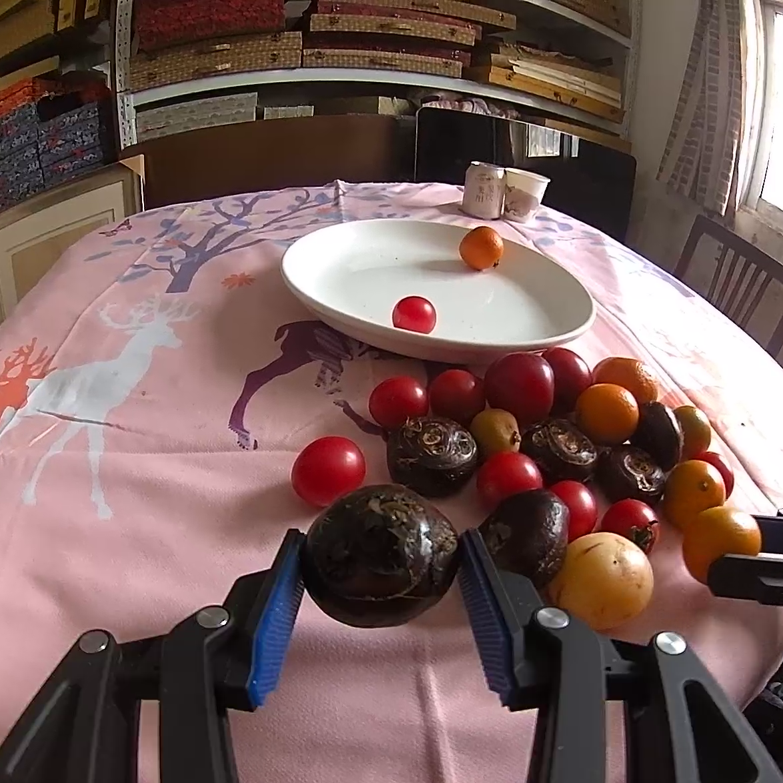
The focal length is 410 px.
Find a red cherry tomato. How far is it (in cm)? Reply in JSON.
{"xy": [329, 467], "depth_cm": 16.7}
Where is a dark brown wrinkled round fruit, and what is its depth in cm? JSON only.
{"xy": [381, 552], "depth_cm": 10.1}
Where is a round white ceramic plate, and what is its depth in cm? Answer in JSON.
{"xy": [347, 272], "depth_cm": 34.4}
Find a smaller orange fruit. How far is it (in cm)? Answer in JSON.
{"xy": [607, 411], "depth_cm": 19.6}
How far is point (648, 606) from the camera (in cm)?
14.1
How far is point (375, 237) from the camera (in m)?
0.382
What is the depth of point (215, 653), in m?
0.068
